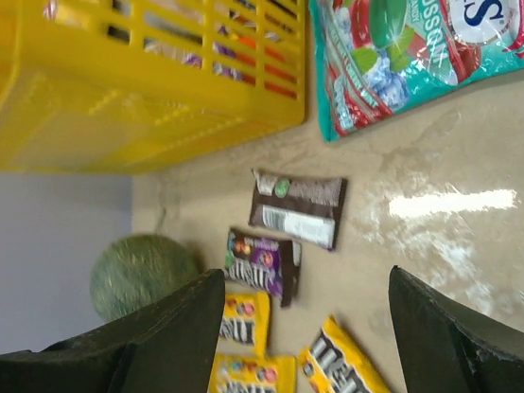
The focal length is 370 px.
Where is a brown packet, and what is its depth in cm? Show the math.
Pixel: (302, 207)
Edges: (293, 236), (299, 177)
Size in the image = √((299 − 293)² + (236 − 177)²) = 59 px
Physical size ≈ 5.2 cm
Distance from the camera = focal length × physical size / size in the image = 370 × 5.2 / 59 = 32.6 cm
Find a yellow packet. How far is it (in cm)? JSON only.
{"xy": [352, 390], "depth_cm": 27.7}
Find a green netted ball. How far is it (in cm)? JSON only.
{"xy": [140, 269], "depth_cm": 39.4}
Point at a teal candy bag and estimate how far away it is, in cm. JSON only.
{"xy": [390, 56], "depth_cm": 25.0}
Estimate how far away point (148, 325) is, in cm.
8.9
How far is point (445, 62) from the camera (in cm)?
22.9
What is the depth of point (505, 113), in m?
0.225
